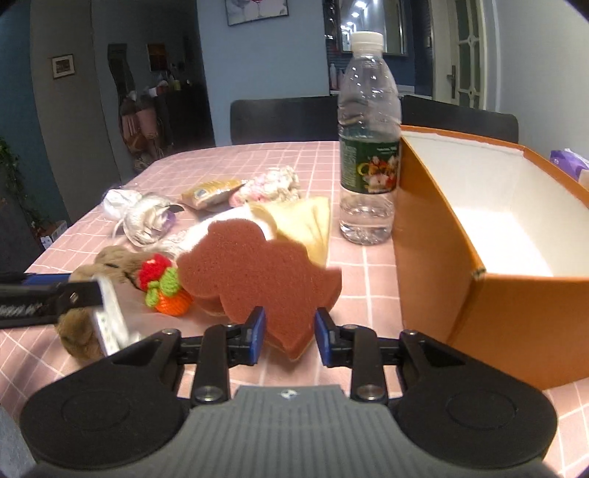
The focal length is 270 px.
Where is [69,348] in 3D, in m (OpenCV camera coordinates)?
(-0.183, 0.083, 0.160)

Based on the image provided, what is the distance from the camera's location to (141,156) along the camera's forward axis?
8.203ft

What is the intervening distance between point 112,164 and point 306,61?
81.78 inches

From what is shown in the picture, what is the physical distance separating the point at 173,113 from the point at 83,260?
301.3cm

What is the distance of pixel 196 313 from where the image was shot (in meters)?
0.234

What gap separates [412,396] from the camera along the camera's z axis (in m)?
0.052

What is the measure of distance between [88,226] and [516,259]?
686 mm

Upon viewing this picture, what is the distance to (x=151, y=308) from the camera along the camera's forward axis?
227mm

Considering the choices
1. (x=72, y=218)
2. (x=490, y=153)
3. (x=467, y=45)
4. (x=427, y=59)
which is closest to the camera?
(x=490, y=153)

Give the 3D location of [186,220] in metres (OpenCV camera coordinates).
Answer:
(-0.154, -0.039, 0.384)

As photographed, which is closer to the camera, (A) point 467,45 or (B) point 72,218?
(A) point 467,45

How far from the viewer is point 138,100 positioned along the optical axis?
238.6 cm

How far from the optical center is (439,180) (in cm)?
34.1

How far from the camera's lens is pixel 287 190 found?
1.184 feet

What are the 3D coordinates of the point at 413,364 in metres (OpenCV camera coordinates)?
(0.035, 0.033, 0.067)

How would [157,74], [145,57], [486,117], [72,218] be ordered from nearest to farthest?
[486,117] < [72,218] < [145,57] < [157,74]

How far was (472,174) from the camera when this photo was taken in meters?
0.320

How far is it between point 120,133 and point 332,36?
89.76 inches

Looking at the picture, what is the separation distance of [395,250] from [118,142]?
9.836 ft

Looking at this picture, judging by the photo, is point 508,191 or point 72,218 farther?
point 72,218

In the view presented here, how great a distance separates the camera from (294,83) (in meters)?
1.733

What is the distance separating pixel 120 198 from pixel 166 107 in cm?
287.5

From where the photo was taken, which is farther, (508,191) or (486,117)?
(486,117)
